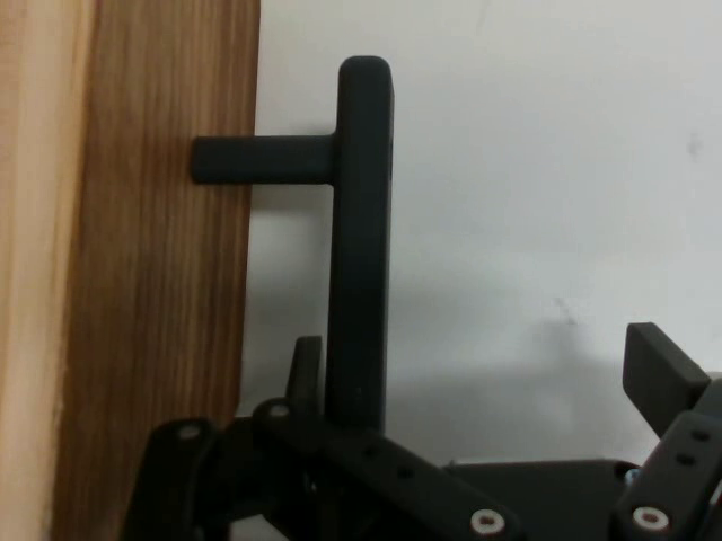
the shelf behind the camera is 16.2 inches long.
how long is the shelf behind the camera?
16.2 inches long

How far does point 465,277 lie from the point of view of this shot, in centimetres? Tell me briefly.
Judging by eye, point 465,277 is 22.3 cm from the camera.

How far is the drawer handle at pixel 361,238 to point 293,435, in centimetres? Use a full sentence.
The estimated distance from point 293,435 to the drawer handle at pixel 361,238 is 5.6 cm.

Range to the drawer handle at pixel 361,238, in centimetres? Use a full sentence.
Along the camera's viewing axis, the drawer handle at pixel 361,238 is 16.4 cm out.

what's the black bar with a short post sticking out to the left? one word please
handle

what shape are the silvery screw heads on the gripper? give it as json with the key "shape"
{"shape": "round"}

From this vantage point, how far off is point 293,435, in centimetres? Use a full sentence.
The distance from the camera to point 293,435 comes out to 12.5 cm.

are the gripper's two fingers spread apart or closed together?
they're spread apart, with a wide gap between them.

